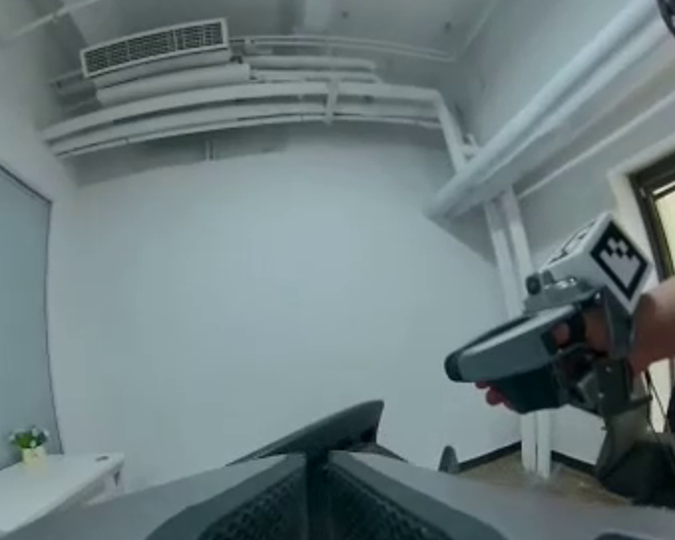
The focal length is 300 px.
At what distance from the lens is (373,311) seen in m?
2.174

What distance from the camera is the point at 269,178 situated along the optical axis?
223.0cm

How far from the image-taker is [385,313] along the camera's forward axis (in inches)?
86.25

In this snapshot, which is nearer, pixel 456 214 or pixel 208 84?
pixel 208 84

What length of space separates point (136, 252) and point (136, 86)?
110.7 cm

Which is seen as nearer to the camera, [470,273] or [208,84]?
[208,84]

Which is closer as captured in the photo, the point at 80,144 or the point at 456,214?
the point at 80,144

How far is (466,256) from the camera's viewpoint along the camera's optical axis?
2484mm

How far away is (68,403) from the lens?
1.507 metres

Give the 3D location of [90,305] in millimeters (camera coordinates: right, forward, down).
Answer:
(-1738, 1734, 198)

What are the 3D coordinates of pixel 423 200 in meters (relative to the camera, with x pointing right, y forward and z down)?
(0.714, 2.496, -0.592)

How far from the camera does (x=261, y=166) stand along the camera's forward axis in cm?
223.8

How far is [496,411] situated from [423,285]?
4.164ft

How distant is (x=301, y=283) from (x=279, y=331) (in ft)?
1.215

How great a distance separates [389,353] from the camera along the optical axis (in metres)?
2.132

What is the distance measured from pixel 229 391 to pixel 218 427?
0.272m

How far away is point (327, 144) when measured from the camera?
94.62 inches

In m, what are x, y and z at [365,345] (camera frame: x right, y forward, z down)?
(0.205, 2.106, 0.542)

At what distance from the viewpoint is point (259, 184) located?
2.202 m

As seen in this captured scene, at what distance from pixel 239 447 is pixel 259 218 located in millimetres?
1640

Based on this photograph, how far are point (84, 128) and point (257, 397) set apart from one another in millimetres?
2186
